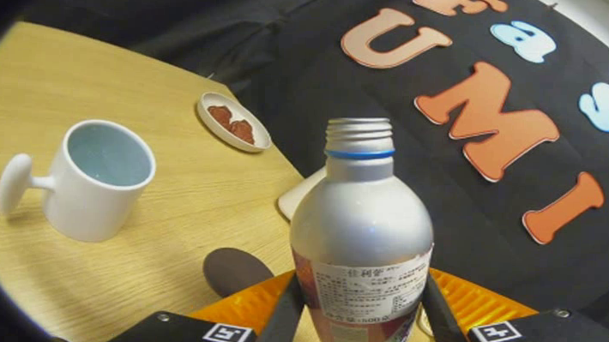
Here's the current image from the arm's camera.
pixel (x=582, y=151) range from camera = 56 cm.
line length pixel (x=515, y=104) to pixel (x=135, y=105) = 96 cm.
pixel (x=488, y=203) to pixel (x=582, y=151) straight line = 40 cm.
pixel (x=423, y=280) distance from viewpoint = 11 cm.
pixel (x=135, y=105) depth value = 37 cm.
